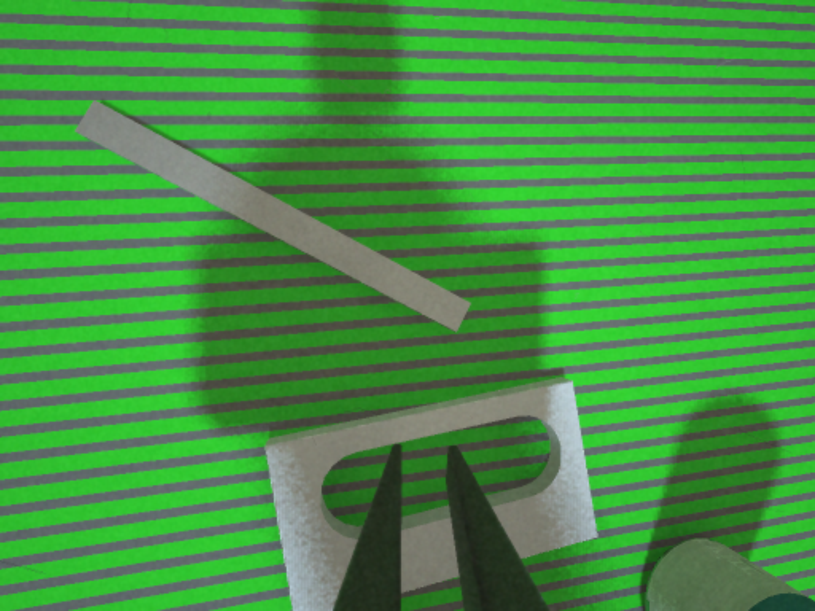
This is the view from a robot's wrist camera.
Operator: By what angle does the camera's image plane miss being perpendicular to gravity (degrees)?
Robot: 9 degrees.
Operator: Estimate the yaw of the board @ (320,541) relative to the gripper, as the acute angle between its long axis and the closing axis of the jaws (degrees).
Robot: 11 degrees.
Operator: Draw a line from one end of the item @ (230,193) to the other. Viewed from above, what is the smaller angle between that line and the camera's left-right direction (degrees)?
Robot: 27 degrees.
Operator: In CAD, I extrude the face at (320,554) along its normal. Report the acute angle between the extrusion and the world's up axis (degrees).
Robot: 0 degrees.
